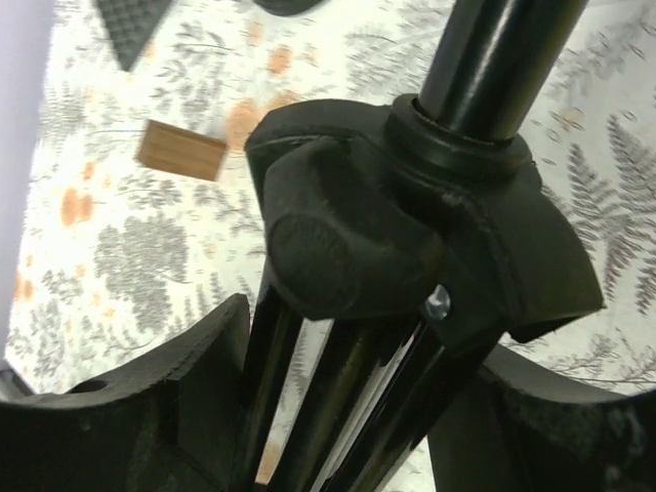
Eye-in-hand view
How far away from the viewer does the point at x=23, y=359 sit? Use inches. 21.6
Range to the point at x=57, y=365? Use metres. 0.489
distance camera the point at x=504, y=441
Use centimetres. 6.7
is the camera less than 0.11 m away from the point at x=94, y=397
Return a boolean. true
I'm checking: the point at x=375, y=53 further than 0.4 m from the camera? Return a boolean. false
